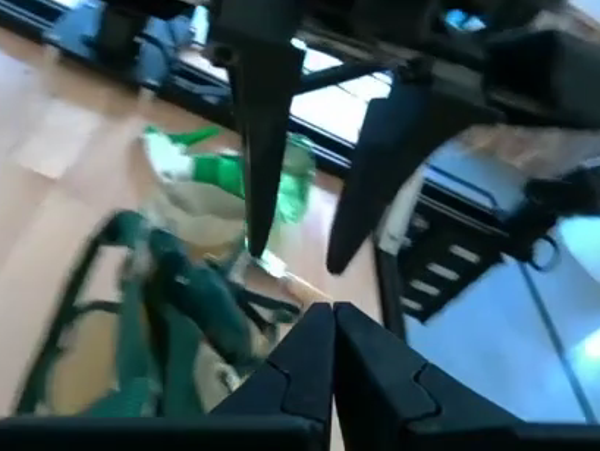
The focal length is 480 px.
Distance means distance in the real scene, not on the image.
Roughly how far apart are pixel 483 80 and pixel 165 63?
0.473 m

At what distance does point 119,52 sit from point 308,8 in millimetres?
446

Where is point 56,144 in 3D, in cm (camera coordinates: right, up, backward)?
(-22.4, 7.4, -43.0)

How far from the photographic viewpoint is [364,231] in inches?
6.96

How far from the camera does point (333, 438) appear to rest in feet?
1.196

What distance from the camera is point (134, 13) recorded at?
0.500m

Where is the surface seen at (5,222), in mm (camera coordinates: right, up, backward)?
(-224, 2, -351)

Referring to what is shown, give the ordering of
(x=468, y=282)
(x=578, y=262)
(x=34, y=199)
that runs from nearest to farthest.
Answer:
(x=34, y=199), (x=468, y=282), (x=578, y=262)

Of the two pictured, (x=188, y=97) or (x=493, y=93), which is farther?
(x=188, y=97)

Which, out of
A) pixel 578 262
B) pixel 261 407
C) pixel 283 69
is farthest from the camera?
pixel 578 262

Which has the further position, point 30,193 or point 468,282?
point 468,282

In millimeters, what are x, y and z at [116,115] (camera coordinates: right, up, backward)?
(-195, 117, -500)

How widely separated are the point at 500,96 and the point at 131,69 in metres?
0.460

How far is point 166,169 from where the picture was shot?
1.504 feet

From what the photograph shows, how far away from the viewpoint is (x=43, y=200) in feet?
1.251

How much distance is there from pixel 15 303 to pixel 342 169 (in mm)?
417

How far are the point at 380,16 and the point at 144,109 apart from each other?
43.1cm

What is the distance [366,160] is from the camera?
7.30 inches

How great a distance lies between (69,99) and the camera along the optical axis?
480 mm

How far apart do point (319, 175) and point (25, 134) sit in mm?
335

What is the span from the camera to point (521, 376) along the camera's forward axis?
2005 mm

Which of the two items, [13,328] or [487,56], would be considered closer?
[487,56]

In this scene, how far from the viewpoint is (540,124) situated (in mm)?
174
